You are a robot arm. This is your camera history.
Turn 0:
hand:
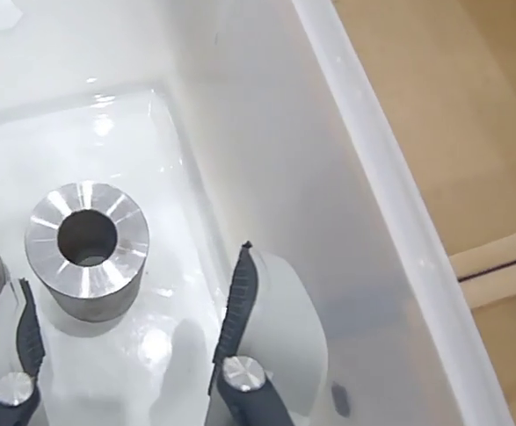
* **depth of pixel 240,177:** 16.7 cm
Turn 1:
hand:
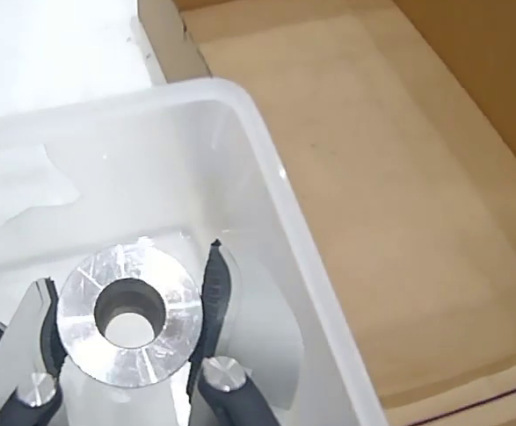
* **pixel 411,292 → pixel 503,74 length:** 16.6 cm
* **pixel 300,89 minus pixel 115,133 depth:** 15.6 cm
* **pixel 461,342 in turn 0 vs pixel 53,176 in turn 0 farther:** pixel 53,176 in turn 0
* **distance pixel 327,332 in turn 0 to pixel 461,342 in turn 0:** 4.3 cm
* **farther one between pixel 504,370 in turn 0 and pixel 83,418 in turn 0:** pixel 504,370 in turn 0
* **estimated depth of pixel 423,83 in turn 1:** 34.8 cm
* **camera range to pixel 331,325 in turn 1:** 13.1 cm
